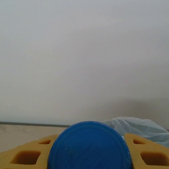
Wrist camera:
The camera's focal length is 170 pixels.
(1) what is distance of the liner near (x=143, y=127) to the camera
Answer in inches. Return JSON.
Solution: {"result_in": 11.6}
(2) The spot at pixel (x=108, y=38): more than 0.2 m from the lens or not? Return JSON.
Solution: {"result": true}
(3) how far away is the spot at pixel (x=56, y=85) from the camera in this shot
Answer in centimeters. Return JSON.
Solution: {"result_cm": 53.8}
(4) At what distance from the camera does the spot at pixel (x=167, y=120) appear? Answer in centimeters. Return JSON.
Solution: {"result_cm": 54.5}
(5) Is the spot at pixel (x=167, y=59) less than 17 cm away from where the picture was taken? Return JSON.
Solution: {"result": false}
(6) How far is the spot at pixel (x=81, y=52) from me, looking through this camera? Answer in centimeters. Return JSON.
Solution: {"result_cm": 43.7}
